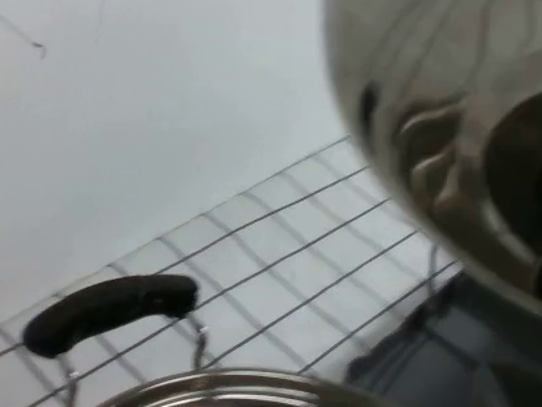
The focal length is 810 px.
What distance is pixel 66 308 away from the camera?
13.69 inches

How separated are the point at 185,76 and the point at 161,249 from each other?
178 mm

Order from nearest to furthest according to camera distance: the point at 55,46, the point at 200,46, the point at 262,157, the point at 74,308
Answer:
the point at 74,308, the point at 55,46, the point at 200,46, the point at 262,157

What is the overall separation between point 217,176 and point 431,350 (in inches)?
8.69

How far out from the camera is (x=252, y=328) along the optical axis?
0.616m

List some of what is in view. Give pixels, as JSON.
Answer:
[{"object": "lid", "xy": [474, 58]}]

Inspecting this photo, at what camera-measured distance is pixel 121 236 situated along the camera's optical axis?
24.09 inches

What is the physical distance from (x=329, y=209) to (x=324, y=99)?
108 millimetres

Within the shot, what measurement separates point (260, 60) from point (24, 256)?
0.220 metres

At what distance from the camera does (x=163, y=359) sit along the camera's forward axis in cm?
57.1

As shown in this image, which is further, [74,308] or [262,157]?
[262,157]

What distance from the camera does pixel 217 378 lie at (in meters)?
0.373

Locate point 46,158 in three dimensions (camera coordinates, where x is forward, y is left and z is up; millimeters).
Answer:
(484, 136, 27)

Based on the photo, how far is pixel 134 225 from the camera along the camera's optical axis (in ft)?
2.025

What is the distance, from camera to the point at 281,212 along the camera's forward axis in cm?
74.8

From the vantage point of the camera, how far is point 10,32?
0.402m

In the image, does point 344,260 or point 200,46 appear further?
point 344,260

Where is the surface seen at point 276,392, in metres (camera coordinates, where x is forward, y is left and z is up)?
(0.379, -0.002, -0.089)
